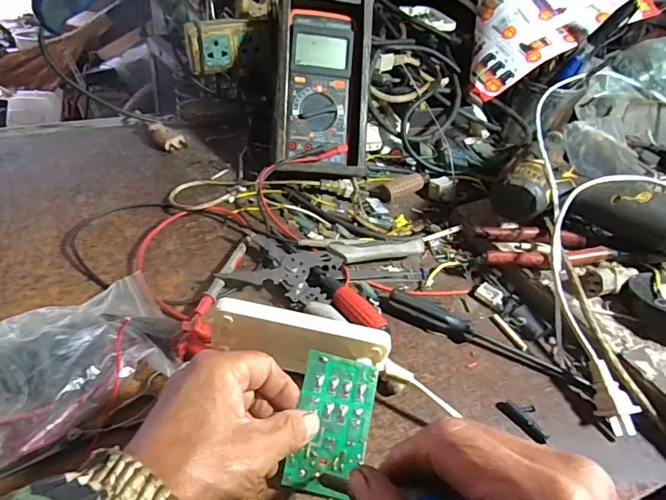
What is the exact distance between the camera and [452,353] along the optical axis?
39.6 centimetres

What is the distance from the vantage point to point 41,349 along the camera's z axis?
0.298m

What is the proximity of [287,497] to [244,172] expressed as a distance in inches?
14.58

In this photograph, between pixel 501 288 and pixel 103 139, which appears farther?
pixel 103 139

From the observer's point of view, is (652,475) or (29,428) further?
(652,475)

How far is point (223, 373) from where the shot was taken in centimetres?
26.4

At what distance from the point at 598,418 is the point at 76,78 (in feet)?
6.550

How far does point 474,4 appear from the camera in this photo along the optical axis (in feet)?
2.250

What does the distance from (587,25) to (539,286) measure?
409 mm

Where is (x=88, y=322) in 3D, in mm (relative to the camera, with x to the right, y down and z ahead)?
(-189, 56, 342)

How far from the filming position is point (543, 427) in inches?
14.03

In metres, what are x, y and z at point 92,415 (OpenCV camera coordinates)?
(-0.158, 0.108, 0.290)

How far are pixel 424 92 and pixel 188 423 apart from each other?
0.524m

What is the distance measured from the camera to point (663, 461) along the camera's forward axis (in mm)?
357

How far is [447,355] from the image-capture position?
395 millimetres

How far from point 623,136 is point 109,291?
2.211 feet

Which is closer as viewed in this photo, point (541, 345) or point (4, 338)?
point (4, 338)

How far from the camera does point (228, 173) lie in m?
0.539

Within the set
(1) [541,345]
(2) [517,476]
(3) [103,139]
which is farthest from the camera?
(3) [103,139]

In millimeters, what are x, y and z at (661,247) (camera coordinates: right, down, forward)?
(298, -3, 438)

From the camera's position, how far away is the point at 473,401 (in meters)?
0.364

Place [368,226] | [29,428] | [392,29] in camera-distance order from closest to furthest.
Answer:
[29,428], [368,226], [392,29]

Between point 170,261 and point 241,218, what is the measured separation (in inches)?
3.68
